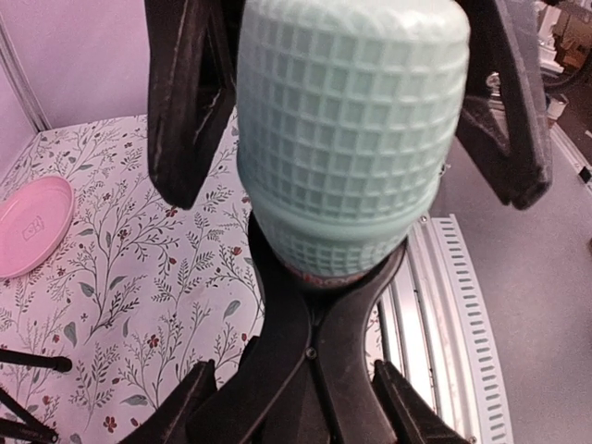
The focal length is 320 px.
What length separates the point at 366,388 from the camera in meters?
0.065

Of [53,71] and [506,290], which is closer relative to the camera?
[506,290]

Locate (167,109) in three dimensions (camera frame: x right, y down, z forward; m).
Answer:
(-0.027, -0.023, 0.061)

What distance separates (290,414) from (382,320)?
27.7 centimetres

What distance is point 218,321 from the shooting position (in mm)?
314

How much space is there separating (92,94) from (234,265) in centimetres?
55.0

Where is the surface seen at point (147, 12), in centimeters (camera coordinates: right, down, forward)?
(-3.9, -5.4, 6.5)

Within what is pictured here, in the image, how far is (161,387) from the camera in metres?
0.267

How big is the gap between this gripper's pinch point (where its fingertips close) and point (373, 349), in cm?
22.9

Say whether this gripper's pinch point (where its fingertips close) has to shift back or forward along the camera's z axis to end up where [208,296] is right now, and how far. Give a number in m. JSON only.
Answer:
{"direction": "forward", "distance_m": 0.239}

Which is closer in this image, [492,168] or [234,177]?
[492,168]

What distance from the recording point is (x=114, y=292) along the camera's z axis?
33.2cm

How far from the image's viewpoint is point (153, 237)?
1.256 ft

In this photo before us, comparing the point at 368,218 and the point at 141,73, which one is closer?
the point at 368,218

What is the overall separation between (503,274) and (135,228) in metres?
0.491

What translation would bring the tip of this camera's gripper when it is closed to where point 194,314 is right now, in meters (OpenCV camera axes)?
(-0.107, 0.053, 0.224)

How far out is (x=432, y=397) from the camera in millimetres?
257

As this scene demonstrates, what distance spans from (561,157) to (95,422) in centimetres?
88.7

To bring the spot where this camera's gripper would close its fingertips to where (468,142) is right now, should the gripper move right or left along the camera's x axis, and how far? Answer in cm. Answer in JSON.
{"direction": "right", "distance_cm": 5.9}

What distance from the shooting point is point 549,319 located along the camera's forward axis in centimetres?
29.4

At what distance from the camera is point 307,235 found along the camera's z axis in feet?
0.213

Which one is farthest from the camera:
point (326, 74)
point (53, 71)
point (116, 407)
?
point (53, 71)

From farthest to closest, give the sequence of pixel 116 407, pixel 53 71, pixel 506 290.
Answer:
1. pixel 53 71
2. pixel 506 290
3. pixel 116 407

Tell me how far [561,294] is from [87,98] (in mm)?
952

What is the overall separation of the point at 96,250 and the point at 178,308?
0.518ft

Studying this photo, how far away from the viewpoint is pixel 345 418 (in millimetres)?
60

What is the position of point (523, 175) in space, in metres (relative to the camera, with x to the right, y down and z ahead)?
(0.057, -0.011, 0.064)
